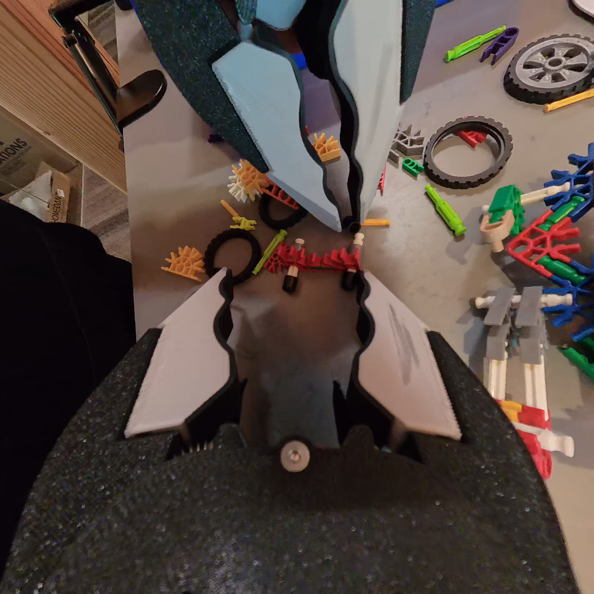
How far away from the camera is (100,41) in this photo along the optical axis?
7.920ft

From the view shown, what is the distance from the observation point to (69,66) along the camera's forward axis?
0.45m

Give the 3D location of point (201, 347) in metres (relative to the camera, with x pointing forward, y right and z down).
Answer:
(0.082, -0.032, 0.017)

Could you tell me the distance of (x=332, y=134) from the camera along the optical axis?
0.19m

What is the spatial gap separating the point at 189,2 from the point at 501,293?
0.16m

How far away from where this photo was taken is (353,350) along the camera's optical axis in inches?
5.68

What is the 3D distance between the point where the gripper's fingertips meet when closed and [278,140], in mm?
70

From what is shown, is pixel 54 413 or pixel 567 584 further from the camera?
pixel 54 413

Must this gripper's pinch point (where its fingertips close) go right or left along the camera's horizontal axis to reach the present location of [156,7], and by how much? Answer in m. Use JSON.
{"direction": "left", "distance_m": 0.041}

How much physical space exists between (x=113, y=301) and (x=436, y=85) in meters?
0.29

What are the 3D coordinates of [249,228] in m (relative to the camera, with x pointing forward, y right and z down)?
(0.188, -0.036, -0.051)

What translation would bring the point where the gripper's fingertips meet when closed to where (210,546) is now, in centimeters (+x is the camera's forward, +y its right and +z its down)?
(-11.2, -1.4, 5.5)

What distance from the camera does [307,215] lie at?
0.589 feet

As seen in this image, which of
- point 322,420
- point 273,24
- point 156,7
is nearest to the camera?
point 156,7

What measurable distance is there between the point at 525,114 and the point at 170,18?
0.639 ft

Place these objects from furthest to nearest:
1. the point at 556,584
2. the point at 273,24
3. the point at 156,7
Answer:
the point at 273,24 > the point at 156,7 > the point at 556,584

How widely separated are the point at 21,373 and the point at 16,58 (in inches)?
24.33

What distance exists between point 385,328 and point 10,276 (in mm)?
201

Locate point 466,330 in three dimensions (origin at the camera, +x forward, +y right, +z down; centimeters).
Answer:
(13.0, 8.9, 1.8)

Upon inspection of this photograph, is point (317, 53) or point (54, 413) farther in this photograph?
point (54, 413)

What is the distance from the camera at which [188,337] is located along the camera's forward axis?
86 millimetres

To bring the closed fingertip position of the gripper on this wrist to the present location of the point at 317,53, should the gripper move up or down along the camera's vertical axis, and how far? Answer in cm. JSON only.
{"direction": "up", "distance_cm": 8.3}

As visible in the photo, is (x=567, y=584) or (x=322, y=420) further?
(x=322, y=420)

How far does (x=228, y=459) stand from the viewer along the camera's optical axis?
0.05 m

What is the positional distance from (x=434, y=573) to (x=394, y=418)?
0.03 m

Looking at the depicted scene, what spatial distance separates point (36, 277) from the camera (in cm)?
15.1

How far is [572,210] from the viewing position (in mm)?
110
